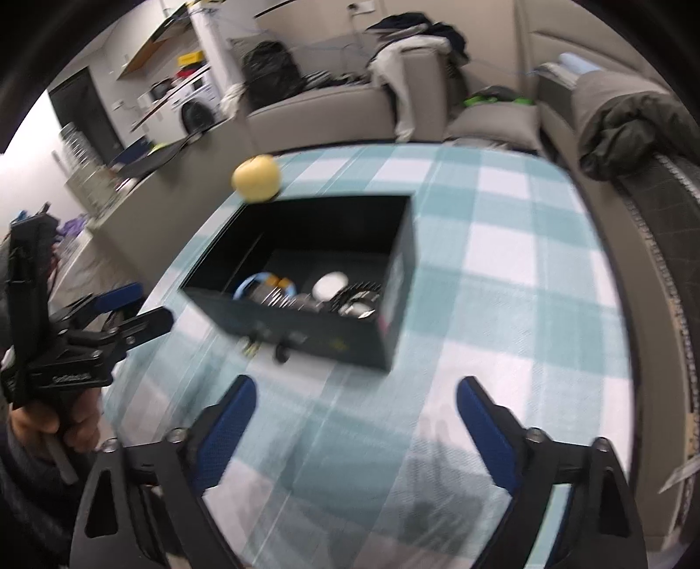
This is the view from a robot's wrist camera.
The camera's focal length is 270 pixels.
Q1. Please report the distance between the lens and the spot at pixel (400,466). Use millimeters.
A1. 150

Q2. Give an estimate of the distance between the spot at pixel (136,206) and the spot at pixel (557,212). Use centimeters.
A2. 62.9

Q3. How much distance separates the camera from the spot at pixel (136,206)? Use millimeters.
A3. 320

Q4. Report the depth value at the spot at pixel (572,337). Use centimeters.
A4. 16.8

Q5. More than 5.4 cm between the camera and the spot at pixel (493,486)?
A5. Yes

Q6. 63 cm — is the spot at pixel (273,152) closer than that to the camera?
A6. No

